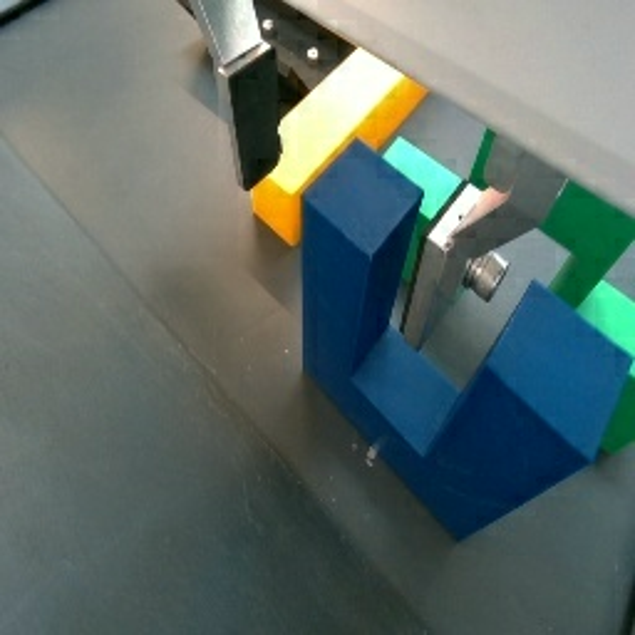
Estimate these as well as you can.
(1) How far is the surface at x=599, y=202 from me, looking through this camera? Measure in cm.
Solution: It's roughly 13.9 cm from the lens.
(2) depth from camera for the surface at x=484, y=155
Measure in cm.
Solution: It's about 16.1 cm away.
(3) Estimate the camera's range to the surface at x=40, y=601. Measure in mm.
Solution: I'd say 99 mm.
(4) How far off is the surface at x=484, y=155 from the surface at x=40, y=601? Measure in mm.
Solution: 189 mm or so.
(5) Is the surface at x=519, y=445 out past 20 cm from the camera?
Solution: no
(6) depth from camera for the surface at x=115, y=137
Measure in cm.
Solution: That's 28.9 cm.
